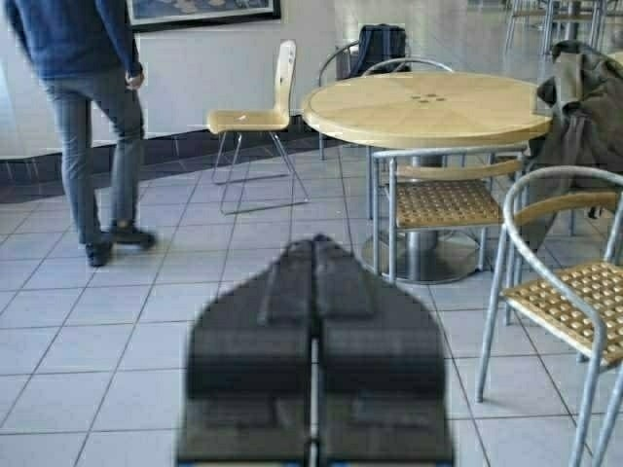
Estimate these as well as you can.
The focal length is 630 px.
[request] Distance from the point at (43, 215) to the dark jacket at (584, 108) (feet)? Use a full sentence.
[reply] Taking depth into account, the dark jacket at (584, 108) and the point at (43, 215) are 8.0 ft apart.
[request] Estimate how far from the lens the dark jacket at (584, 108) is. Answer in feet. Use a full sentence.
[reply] The z-distance from the camera to the dark jacket at (584, 108) is 6.3 ft.
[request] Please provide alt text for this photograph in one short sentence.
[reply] A black gripper faces a tiled seating area with a round wooden table, several chairs and a person standing at the left.
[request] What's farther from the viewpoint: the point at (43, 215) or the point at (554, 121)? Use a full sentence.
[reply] Ranking the point at (43, 215) and the point at (554, 121) by depth, the farther comes out as the point at (43, 215).
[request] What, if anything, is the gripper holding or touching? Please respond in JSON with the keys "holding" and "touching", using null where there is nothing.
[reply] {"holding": null, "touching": null}
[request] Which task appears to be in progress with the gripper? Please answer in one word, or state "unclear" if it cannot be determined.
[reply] Unclear
